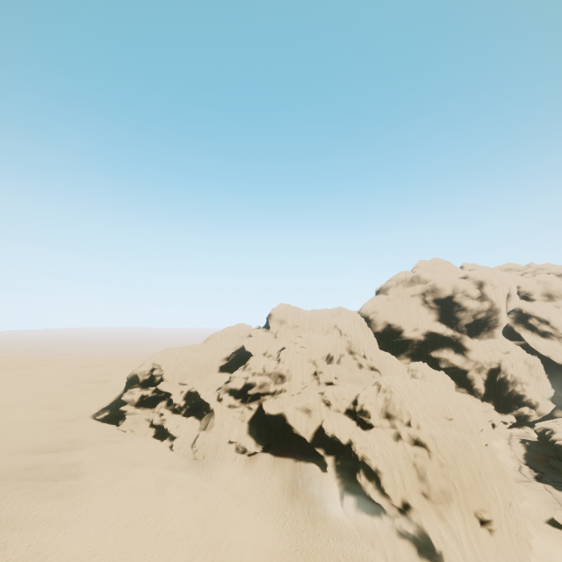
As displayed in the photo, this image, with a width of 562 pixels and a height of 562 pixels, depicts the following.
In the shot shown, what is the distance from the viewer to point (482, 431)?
5197cm

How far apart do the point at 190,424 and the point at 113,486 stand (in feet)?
70.4

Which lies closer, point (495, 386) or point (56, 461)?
point (56, 461)

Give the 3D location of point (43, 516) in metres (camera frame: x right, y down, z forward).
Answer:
(-21.12, 20.96, 24.98)

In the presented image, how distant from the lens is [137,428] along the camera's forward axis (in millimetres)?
57094

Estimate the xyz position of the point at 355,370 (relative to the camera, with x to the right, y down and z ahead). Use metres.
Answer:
(15.75, 18.92, 59.66)

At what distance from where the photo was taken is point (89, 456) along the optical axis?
43.0 meters

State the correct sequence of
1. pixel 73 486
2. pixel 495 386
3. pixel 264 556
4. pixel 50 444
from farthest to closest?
pixel 495 386
pixel 50 444
pixel 73 486
pixel 264 556

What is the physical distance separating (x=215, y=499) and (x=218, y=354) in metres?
39.1

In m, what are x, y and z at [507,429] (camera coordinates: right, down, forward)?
(51.90, 34.03, 64.25)

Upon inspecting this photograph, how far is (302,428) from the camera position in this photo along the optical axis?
4356 centimetres

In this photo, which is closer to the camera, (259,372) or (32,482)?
(32,482)

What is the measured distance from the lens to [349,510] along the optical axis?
31.3m

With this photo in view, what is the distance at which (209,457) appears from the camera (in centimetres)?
4491

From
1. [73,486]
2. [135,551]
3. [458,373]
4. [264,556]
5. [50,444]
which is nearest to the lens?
[135,551]

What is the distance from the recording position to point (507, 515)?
28875 mm

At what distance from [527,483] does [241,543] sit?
46.4m

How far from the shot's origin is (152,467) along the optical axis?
3953 cm

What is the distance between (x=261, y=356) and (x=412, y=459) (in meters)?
33.1

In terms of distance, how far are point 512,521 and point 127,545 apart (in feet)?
121

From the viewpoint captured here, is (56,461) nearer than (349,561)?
No

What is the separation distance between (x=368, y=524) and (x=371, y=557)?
3049 millimetres

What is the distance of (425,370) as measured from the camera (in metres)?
64.4
